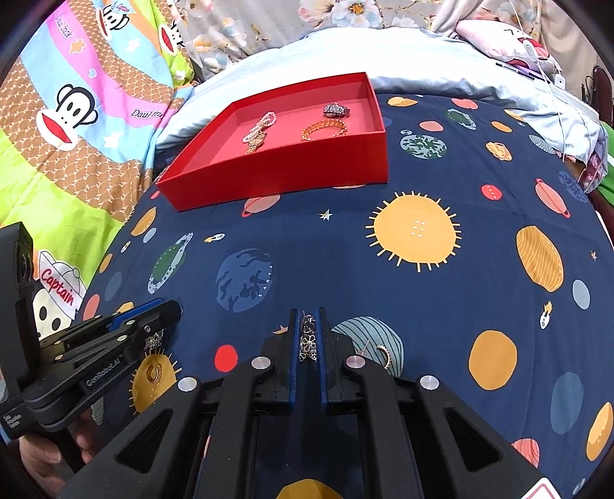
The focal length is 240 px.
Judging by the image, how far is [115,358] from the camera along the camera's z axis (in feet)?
0.288

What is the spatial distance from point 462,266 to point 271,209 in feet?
0.531

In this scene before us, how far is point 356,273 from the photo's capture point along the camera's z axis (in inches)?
6.01

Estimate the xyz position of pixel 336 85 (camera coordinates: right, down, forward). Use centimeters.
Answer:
(4.6, -27.6, 30.5)

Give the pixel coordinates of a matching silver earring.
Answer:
[307,339]

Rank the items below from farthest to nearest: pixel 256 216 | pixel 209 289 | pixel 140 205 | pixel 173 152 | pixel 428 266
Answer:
pixel 173 152
pixel 140 205
pixel 256 216
pixel 209 289
pixel 428 266

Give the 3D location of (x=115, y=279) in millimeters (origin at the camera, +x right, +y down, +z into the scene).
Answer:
(-248, 27, 231)

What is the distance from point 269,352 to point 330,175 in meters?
0.154

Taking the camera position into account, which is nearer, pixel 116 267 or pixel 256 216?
pixel 256 216

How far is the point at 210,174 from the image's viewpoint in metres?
0.203

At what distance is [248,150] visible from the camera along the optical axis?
289 millimetres

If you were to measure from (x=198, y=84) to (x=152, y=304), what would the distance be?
1073 mm

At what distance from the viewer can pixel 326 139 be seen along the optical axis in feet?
0.531

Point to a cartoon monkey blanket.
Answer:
(77, 127)

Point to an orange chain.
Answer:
(324, 128)

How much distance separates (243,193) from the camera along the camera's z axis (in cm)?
22.3

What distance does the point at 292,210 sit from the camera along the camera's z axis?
201 mm

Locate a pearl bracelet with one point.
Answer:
(261, 127)

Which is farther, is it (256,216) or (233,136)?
(233,136)

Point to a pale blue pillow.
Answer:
(422,53)

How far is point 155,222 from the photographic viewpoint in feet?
0.885

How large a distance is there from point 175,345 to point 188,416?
0.136m
